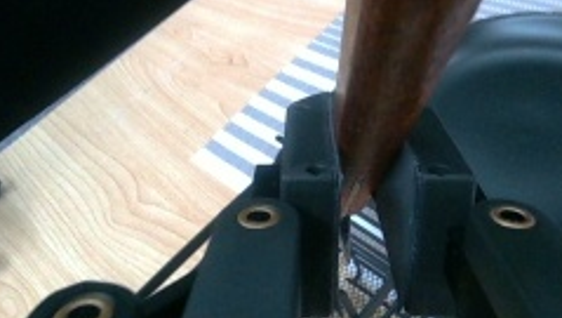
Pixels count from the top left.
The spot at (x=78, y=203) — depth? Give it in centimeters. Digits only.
44.4

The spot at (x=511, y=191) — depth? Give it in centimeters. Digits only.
31.2

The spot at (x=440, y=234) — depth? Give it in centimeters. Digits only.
7.8

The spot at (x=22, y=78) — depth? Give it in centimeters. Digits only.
92.9

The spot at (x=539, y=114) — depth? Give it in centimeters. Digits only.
33.7

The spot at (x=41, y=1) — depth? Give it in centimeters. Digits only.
90.8

